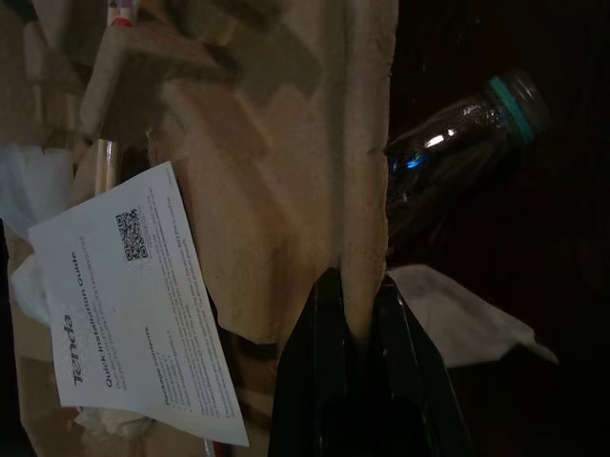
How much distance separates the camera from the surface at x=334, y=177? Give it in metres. roughly 0.108 m
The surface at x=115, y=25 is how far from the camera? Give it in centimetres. roughly 12.0 cm
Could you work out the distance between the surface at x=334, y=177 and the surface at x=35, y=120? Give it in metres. roughly 0.161 m
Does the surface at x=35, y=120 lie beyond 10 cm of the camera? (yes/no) yes
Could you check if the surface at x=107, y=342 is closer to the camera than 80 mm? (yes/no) no
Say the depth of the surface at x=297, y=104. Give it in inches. roughly 4.7 in
